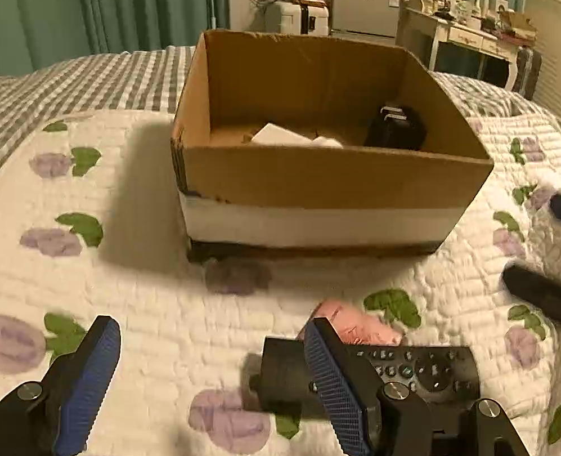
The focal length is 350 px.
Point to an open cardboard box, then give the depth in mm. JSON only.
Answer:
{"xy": [331, 181], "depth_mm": 212}

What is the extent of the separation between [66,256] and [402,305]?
26.1cm

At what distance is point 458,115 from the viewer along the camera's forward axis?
25.9 centimetres

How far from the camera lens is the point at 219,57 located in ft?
1.048

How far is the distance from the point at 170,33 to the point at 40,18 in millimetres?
923

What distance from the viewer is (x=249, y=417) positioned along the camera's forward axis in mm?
182

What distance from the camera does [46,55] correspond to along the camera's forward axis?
3.832 ft

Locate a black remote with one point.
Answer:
[409,370]

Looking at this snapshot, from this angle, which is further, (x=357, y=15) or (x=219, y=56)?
(x=357, y=15)

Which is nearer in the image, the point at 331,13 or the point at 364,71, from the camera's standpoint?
the point at 364,71

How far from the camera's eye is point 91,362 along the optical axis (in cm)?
8.0

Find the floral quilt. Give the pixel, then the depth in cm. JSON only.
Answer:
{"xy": [139, 288], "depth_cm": 22.7}

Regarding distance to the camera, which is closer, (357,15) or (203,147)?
(203,147)

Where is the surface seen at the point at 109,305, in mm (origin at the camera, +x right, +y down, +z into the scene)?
(-112, 53, 207)

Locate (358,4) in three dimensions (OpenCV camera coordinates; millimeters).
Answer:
(459, -1142, 1509)

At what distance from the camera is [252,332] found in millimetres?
229

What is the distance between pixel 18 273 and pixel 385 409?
0.231 metres

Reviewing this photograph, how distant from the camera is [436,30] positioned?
1.538m

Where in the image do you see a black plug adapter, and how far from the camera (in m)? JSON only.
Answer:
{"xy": [395, 128], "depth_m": 0.302}

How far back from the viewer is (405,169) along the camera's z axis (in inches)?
8.24

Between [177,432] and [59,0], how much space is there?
186.0cm
